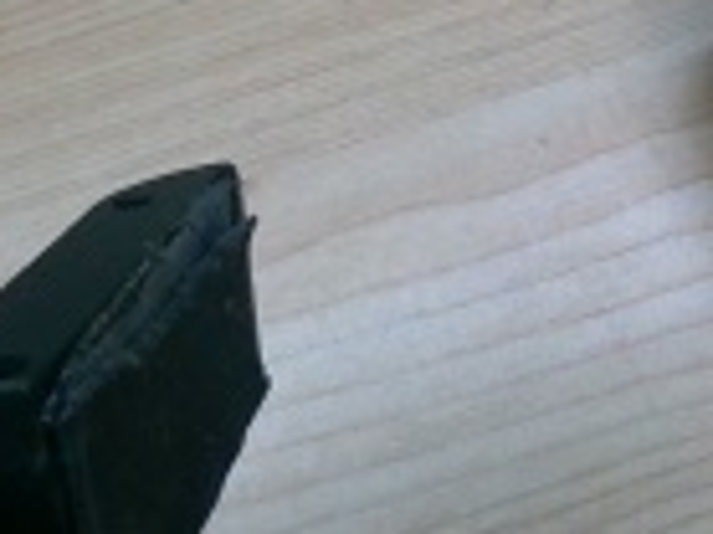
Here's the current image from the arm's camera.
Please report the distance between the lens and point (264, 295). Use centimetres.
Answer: 19.3
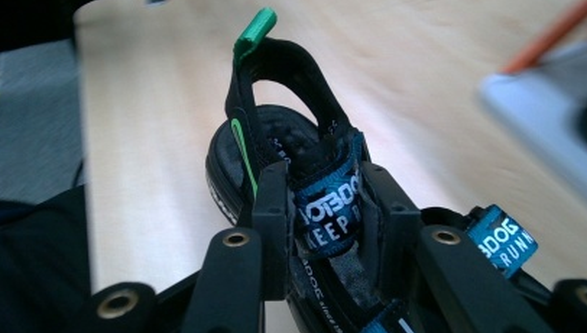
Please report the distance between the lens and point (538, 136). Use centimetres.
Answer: 23.7
